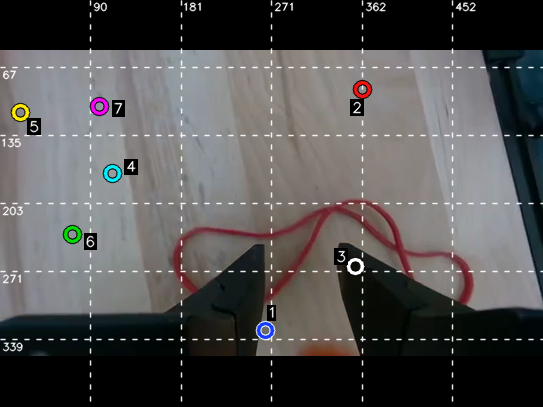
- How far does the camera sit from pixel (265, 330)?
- It's roughly 11.8 cm from the lens.
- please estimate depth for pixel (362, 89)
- Around 13.6 cm.
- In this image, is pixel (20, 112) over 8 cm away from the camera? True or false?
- true
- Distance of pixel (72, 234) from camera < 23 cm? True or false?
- true
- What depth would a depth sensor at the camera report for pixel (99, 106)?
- Estimated at 11.4 cm.
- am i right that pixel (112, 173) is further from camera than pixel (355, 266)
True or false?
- true
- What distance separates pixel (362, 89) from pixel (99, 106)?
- Straight line: 12.0 cm.
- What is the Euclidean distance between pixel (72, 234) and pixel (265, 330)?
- Roughly 8.8 cm in a straight line.
